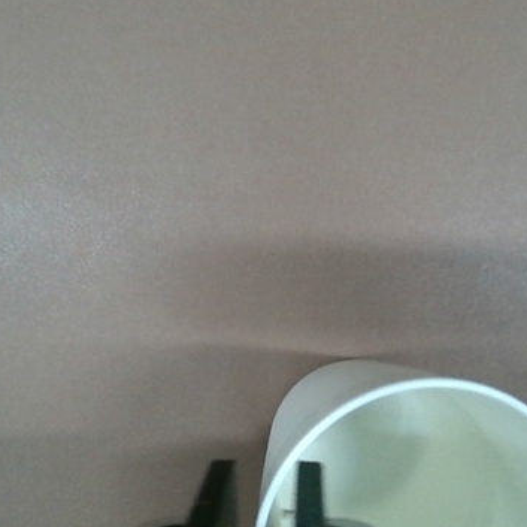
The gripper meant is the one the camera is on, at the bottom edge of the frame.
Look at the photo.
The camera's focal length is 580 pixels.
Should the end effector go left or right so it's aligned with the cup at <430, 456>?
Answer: Right
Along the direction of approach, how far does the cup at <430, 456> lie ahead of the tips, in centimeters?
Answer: 3.6 cm
